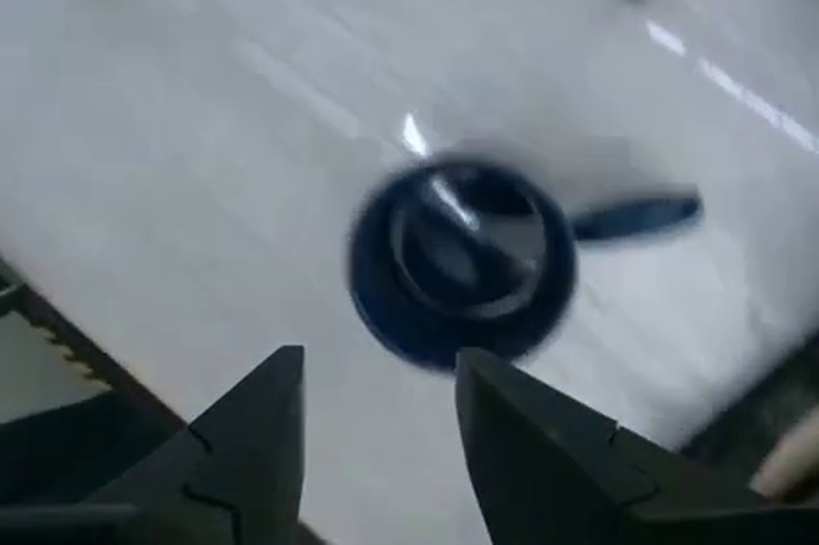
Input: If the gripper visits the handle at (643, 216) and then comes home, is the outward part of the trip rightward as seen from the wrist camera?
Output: yes
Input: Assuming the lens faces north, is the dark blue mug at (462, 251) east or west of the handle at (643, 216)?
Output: west
